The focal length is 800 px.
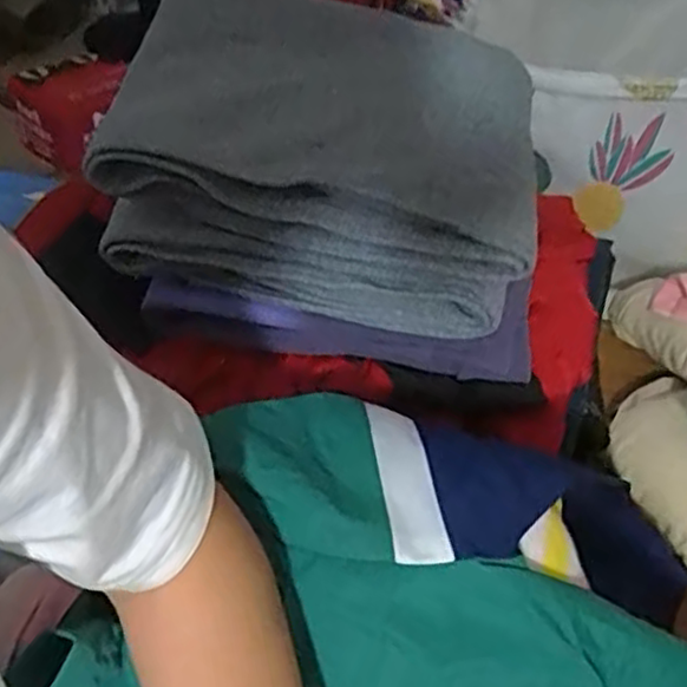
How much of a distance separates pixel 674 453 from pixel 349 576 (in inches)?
15.63

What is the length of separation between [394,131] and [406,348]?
158 mm

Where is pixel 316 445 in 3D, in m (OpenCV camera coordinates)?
(-0.015, 0.057, 0.449)

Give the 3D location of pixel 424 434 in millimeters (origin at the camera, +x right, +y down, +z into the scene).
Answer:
(47, 53, 464)

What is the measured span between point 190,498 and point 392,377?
0.288 m

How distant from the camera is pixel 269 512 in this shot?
41.3 centimetres

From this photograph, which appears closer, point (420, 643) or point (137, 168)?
point (420, 643)

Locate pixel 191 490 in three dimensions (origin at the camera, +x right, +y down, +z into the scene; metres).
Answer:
(-0.066, 0.064, 0.349)

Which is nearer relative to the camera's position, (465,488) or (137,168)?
(465,488)

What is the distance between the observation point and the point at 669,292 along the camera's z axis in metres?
0.786

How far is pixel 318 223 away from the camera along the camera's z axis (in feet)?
1.712

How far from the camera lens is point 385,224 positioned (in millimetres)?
510

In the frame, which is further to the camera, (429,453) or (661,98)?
(661,98)

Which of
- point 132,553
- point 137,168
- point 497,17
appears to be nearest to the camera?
point 132,553

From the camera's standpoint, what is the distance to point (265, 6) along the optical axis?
0.642m

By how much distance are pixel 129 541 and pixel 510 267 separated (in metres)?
0.297

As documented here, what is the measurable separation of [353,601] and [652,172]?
0.637 m

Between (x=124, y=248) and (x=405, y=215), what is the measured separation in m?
0.211

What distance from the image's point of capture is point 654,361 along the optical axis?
31.92 inches

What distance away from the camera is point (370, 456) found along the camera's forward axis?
44.8 centimetres

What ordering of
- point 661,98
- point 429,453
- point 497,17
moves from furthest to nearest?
point 497,17
point 661,98
point 429,453

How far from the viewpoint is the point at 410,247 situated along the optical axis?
1.695 ft

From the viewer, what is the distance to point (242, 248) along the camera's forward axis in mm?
564
